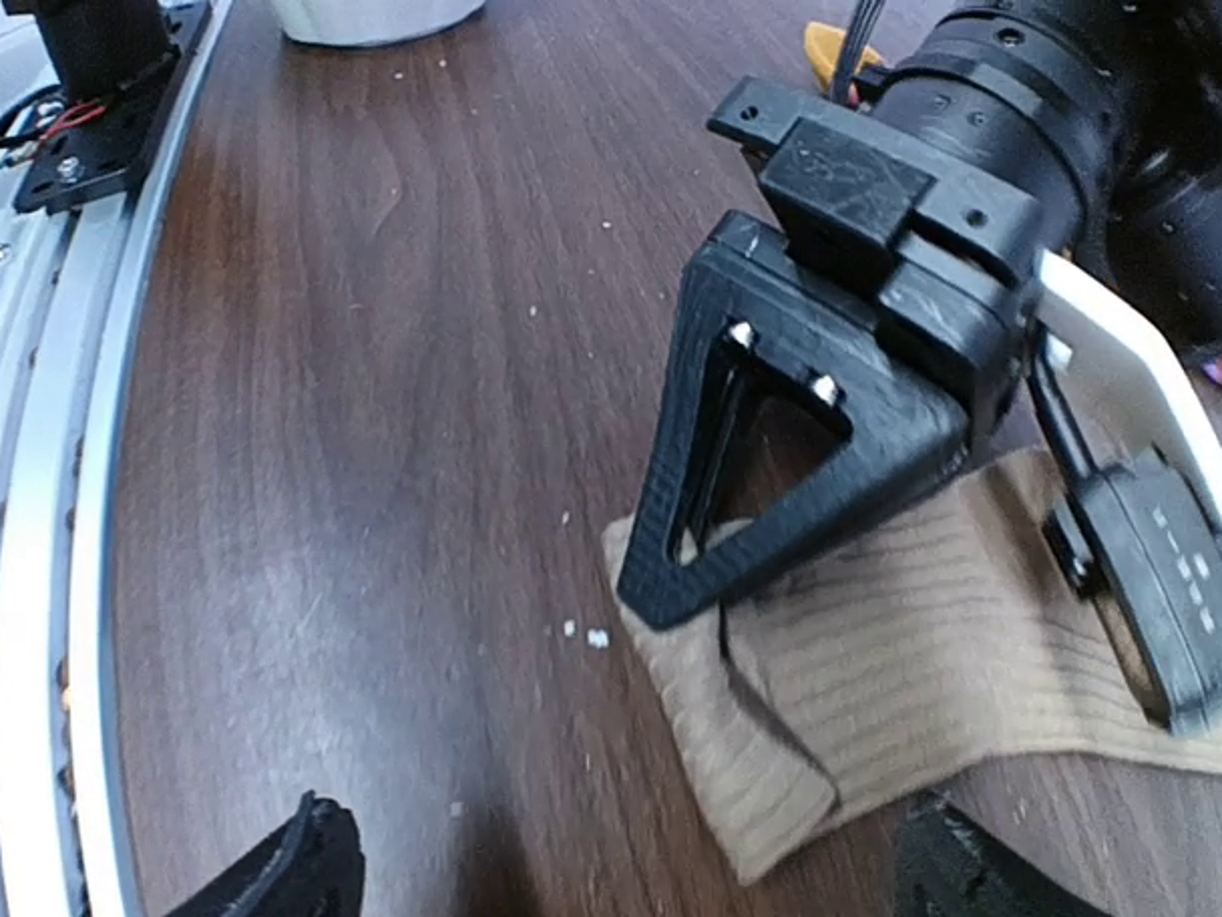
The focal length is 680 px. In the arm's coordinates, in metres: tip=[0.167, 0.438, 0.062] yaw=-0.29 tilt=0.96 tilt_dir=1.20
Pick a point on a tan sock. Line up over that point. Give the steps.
Tan sock: at (933, 648)
Going straight down, the gripper lands at: (599, 845)
Error right in the picture ~ 0.089 m
Error up in the picture ~ 0.045 m
Picture right, in the arm's axes = (cos(yaw), sin(yaw)) = (cos(-0.29), sin(-0.29)) = (0.958, -0.286)
Picture up, in the arm's axes = (-sin(yaw), cos(yaw)) = (0.286, 0.958)
Move = error right * picture right + error up * picture up = 0.089 * (0.958, -0.286) + 0.045 * (0.286, 0.958) = (0.098, 0.018) m
Target = tip + move = (0.167, 0.438) + (0.098, 0.018) = (0.265, 0.456) m
Distance to move = sqrt(0.098**2 + 0.018**2) = 0.100 m
Lined up to begin with (within 0.02 m)? 0.100 >= 0.02, so no
